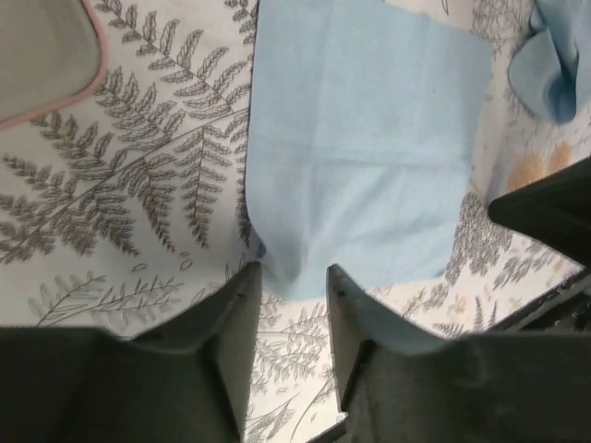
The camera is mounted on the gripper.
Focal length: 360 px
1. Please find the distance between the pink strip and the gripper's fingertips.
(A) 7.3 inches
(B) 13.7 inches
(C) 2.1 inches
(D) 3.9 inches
D
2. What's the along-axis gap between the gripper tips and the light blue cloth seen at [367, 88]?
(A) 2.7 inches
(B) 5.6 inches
A
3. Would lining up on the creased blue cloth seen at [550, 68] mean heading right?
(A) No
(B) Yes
B
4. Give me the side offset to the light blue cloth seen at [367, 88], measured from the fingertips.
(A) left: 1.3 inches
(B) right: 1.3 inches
B
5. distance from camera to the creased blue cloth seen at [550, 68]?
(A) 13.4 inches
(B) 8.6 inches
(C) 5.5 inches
B
